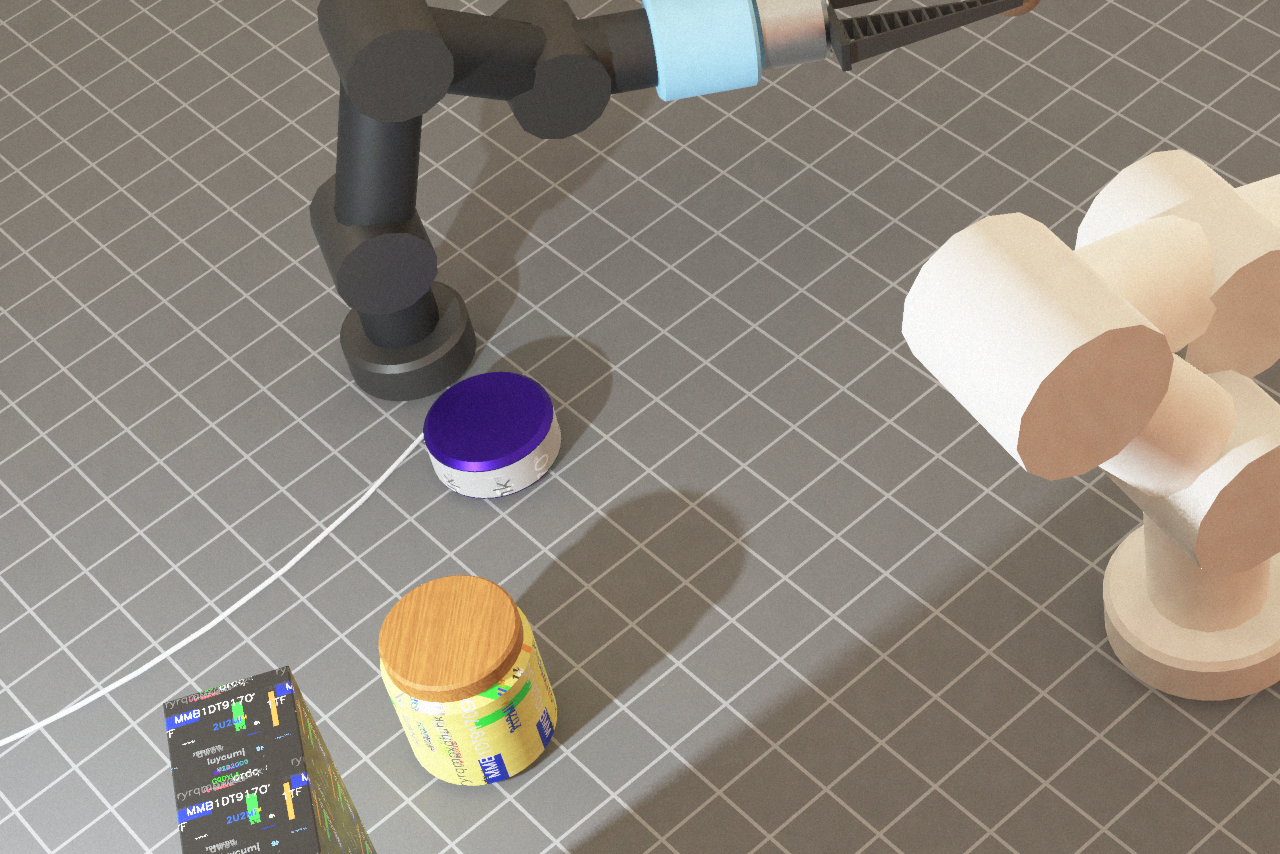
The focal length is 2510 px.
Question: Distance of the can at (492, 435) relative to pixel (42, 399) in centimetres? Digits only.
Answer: 35

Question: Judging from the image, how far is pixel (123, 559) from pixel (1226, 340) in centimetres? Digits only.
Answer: 72

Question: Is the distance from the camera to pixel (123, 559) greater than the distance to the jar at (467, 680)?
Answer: yes

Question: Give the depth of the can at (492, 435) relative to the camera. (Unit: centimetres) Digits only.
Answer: 159

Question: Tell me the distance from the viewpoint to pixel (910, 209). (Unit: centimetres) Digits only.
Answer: 171

